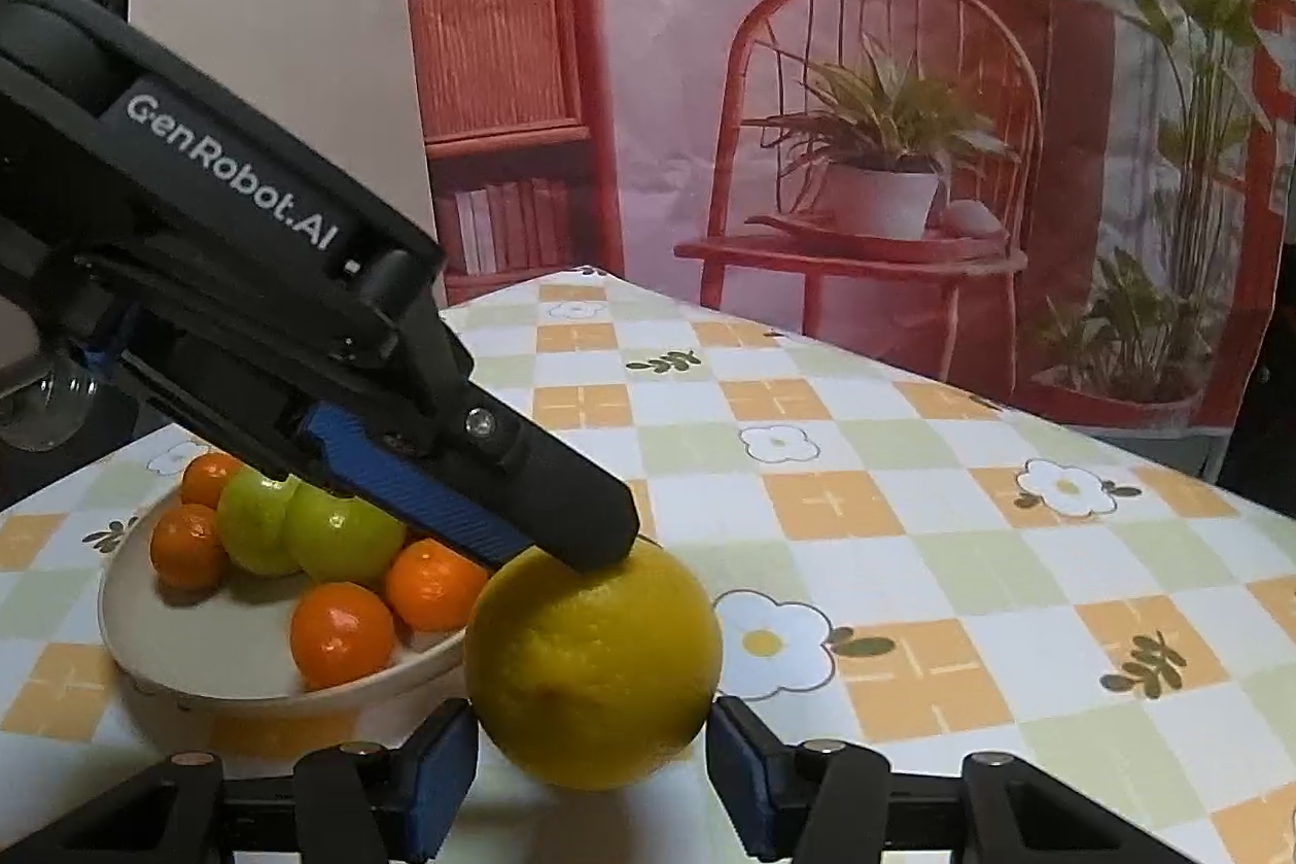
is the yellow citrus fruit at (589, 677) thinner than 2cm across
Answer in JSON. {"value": false}
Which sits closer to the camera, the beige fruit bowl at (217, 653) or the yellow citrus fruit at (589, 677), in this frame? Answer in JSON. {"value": "yellow citrus fruit"}
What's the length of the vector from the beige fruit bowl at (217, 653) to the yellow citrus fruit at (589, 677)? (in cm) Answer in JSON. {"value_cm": 20.1}
